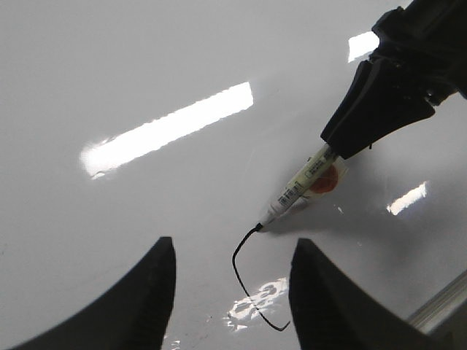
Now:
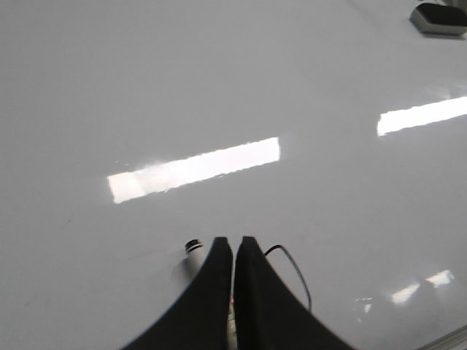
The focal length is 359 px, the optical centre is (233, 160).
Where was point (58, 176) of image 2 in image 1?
out of view
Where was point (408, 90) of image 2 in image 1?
[371, 5]
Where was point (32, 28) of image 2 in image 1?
out of view
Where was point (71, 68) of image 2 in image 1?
out of view
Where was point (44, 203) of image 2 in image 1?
out of view
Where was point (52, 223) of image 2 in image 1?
out of view
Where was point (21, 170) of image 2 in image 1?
out of view
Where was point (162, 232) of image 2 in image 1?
[108, 227]
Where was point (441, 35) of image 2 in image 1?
out of view
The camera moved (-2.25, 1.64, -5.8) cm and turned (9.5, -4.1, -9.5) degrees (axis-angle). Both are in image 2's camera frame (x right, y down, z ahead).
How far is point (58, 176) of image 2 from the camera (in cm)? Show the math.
In image 1: out of view, so can't triangulate
Depth by eye ≈ 34.4 cm
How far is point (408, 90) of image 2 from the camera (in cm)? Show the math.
In image 1: (371, 5)
Lens distortion: small
With the camera's turn undone = (371, 5) rotated by (-9.5, 4.1, 9.5) degrees = (412, 93)
Shift in x = 412 - 408 = 4 px, too small to triangulate
Depth by eye ≈ 53.9 cm
